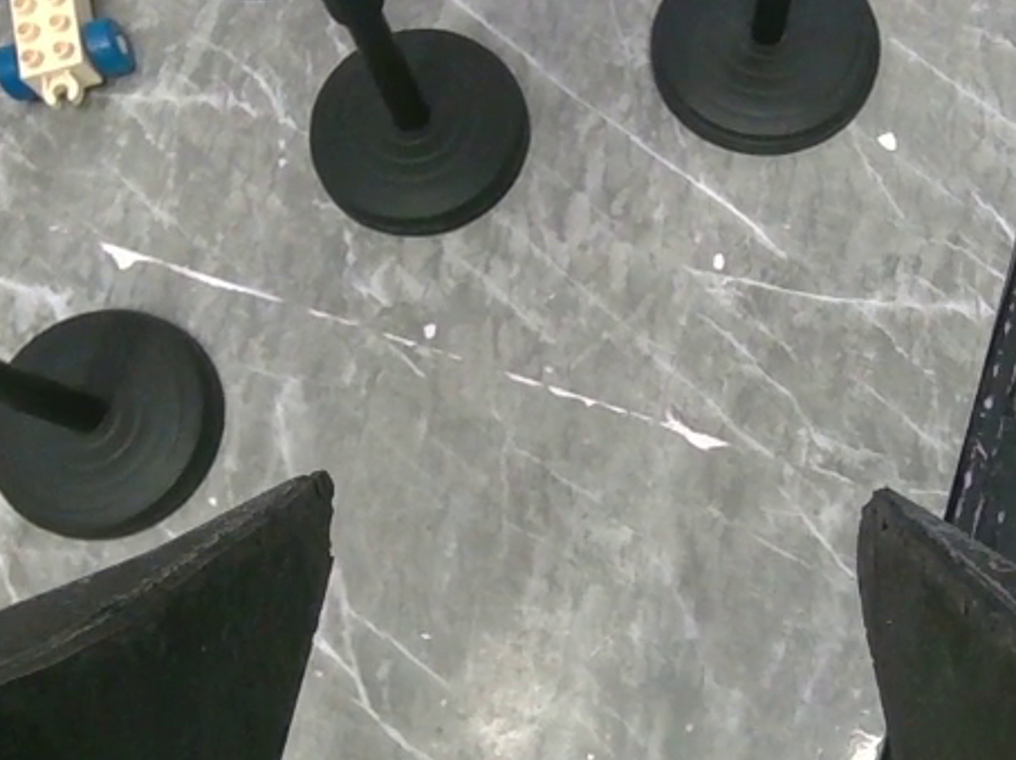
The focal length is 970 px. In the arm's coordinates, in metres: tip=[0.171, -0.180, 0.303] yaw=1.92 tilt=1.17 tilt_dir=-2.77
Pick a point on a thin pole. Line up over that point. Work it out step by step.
Thin pole: pixel (393, 81)
Spot straight below the gripper: (652, 614)
Gap right in the picture ≈ -0.115 m
Gap up in the picture ≈ 0.229 m
Picture right, in the arm's axes = (cos(yaw), sin(yaw)) = (cos(1.92), sin(1.92)) = (-0.342, 0.940)
Picture up, in the arm's axes = (-sin(yaw), cos(yaw)) = (-0.940, -0.342)
Move = gap right × picture right + gap up × picture up = -0.115 × (-0.342, 0.940) + 0.229 × (-0.940, -0.342) = (-0.176, -0.186) m
New position = tip + move = (0.171, -0.180) + (-0.176, -0.186) = (-0.005, -0.366) m
Length of the move = √((-0.176)² + (-0.186)²) = 0.256 m
Lined up already (within 0.02 m)? 0.256 ≥ 0.02, so no
